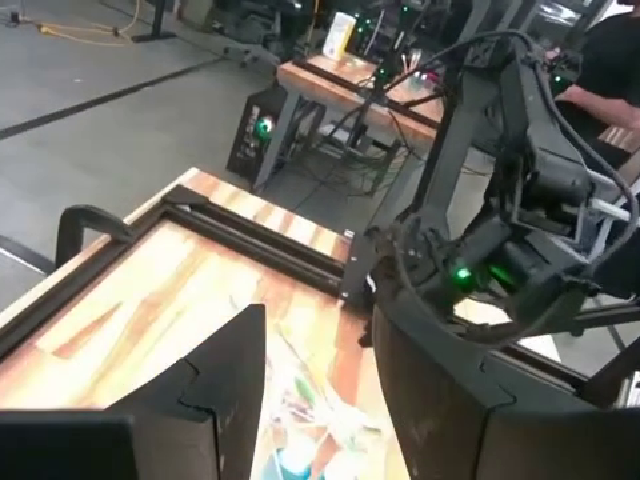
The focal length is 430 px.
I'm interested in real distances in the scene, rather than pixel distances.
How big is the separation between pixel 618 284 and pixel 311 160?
5.810 feet

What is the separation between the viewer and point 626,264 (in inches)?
84.79

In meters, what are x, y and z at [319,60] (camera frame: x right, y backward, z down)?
(-0.008, -2.068, -0.854)

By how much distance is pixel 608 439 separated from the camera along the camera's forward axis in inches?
1.65

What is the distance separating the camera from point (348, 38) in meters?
2.225

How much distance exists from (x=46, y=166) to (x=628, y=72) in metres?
2.535

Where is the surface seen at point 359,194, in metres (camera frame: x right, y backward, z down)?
(0.232, -2.673, -0.280)

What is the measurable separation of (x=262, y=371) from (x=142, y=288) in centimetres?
49.9

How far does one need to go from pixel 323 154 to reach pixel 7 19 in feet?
8.744

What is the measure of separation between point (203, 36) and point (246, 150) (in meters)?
2.737

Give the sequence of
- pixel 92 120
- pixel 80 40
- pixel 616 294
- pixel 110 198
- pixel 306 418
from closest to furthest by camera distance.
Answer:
pixel 306 418 → pixel 110 198 → pixel 616 294 → pixel 92 120 → pixel 80 40

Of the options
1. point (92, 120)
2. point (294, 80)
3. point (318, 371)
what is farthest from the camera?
point (92, 120)

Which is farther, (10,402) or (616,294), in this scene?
(616,294)

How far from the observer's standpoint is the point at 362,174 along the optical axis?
9.635 ft

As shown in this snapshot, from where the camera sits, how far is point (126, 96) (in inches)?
111.78

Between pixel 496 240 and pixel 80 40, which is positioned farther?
pixel 80 40

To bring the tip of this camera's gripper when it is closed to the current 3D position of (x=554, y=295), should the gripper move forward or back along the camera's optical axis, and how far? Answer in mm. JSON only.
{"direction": "forward", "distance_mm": 264}

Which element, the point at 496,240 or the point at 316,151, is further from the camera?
the point at 316,151

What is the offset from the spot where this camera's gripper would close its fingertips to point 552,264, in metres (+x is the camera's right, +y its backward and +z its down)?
(0.192, -0.265, 0.001)

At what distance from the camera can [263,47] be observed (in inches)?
173.92

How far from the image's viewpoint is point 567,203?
412 mm

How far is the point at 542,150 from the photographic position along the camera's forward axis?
16.26 inches

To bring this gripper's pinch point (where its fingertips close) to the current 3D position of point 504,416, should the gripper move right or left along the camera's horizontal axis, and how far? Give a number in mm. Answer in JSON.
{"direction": "right", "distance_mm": 23}

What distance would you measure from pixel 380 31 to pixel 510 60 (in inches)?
95.89

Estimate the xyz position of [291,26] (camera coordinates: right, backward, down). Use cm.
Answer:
(-27.5, -401.1, -199.0)

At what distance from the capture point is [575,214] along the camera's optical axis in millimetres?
413

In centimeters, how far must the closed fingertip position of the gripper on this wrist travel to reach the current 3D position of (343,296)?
56.2
